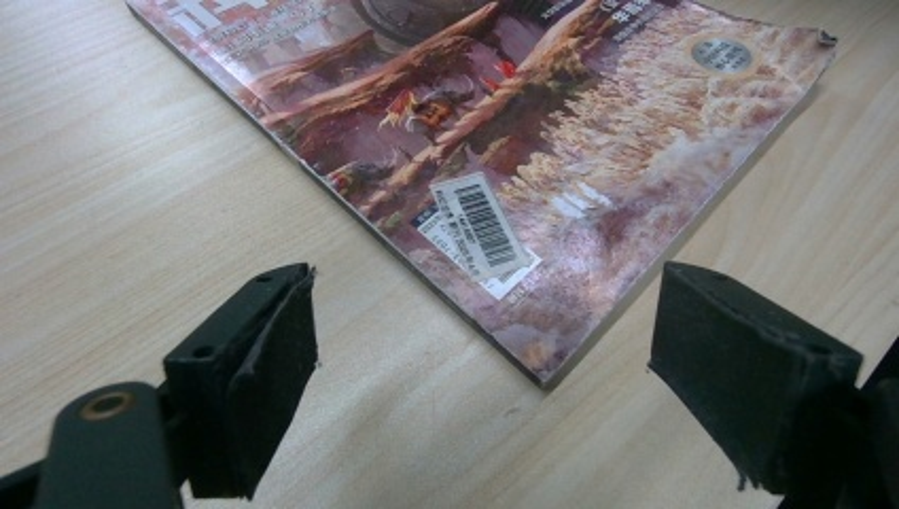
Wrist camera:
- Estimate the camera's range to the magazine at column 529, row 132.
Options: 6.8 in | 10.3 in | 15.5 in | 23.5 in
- 6.8 in
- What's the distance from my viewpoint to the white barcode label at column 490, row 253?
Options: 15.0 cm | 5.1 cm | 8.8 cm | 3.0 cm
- 15.0 cm
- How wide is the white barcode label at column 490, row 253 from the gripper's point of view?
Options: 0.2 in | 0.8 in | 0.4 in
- 0.8 in
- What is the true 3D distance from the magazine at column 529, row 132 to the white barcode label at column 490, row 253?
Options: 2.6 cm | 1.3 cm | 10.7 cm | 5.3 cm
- 5.3 cm
